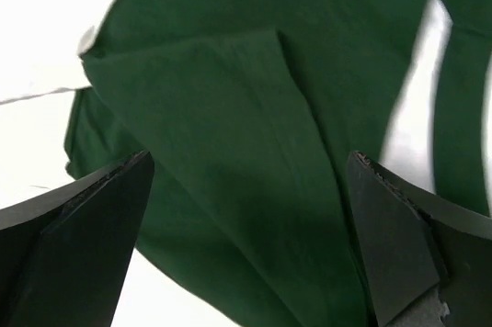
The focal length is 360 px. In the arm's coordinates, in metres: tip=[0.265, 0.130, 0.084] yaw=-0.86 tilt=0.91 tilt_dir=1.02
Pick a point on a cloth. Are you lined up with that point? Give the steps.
Cloth: at (248, 59)
Where the gripper would land if it went straight down: (292, 145)
Error right in the picture ≈ -0.026 m
Error up in the picture ≈ 0.050 m
Picture right, in the arm's axes = (cos(yaw), sin(yaw)) = (cos(-0.86), sin(-0.86)) = (0.652, -0.758)
Picture up, in the arm's axes = (-sin(yaw), cos(yaw)) = (0.758, 0.652)
Move = error right × picture right + error up × picture up = -0.026 × (0.652, -0.758) + 0.050 × (0.758, 0.652) = (0.021, 0.052) m
New position = tip + move = (0.265, 0.130) + (0.021, 0.052) = (0.286, 0.182) m
Distance to move = √(0.021² + 0.052²) = 0.056 m
Lined up (within 0.02 m)? 0.056 ≥ 0.02, so no
